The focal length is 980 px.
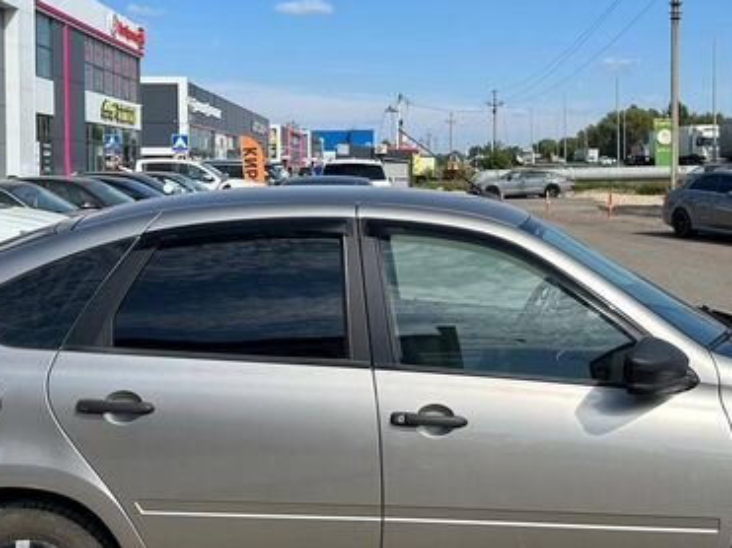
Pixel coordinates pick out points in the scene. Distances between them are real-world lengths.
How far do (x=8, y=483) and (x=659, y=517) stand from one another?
2.13 meters

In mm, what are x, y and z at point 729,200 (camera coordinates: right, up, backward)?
(8399, 1711, -22437)

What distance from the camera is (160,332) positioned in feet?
11.3

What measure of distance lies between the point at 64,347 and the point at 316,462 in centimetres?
95

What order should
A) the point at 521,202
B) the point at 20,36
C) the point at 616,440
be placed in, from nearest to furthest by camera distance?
the point at 616,440 < the point at 20,36 < the point at 521,202

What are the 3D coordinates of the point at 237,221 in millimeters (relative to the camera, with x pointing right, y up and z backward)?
(-462, 192, -3573)

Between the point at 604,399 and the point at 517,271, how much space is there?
0.54 m

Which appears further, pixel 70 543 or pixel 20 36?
pixel 20 36

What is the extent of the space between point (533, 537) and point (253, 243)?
4.53ft

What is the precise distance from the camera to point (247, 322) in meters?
3.45

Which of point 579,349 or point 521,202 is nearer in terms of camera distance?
point 579,349

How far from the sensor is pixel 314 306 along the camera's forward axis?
3447mm

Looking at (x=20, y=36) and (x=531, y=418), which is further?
(x=20, y=36)

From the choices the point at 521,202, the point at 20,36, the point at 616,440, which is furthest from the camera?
the point at 521,202

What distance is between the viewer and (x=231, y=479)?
3.33m

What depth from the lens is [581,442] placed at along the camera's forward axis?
3233mm

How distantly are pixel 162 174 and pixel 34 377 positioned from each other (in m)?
25.3

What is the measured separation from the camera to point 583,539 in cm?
327

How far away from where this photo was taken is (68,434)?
11.0ft

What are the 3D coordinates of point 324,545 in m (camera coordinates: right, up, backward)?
(-0.13, -0.89, -3.35)

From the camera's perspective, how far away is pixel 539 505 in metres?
3.25

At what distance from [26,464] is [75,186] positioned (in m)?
15.8

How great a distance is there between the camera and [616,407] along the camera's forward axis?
128 inches
